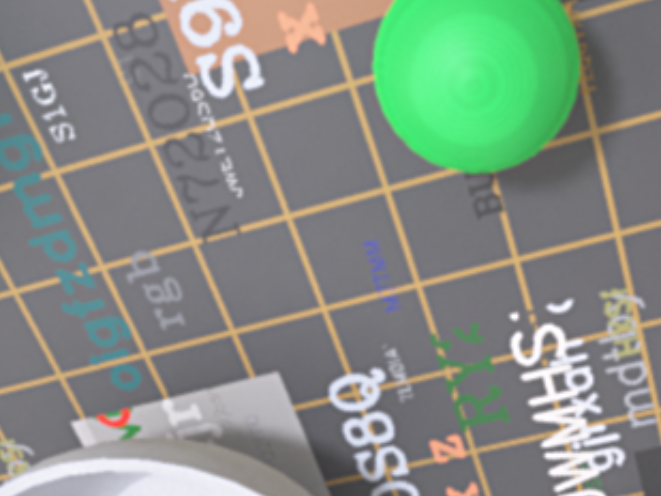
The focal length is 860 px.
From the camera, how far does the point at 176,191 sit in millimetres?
212

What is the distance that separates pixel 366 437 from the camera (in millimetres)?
225

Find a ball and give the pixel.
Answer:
(475, 65)

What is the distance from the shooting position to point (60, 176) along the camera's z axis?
217 mm

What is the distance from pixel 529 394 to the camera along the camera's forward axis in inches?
8.34

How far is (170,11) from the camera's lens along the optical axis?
7.82 inches

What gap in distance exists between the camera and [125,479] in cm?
23.6
